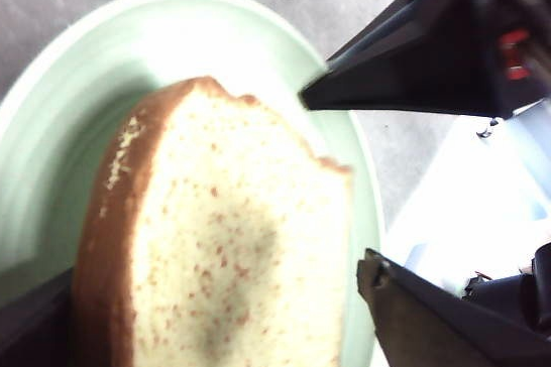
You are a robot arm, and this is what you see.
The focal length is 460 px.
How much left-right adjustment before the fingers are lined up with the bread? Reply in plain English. The off-center distance of the bread from the gripper centerline is 0.005 m to the left.
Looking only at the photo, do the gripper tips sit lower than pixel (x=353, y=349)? No.
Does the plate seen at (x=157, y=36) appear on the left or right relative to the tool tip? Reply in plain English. In this image, the plate sits on the gripper's left.
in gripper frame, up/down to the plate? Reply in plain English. The vertical component of the plate's offset from the gripper axis, in the wrist image, is 0.060 m up.
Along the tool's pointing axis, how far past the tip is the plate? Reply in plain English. The forward distance from the fingertips along the tool axis to the plate is 0.058 m.
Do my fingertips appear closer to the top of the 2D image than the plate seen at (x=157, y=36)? No.
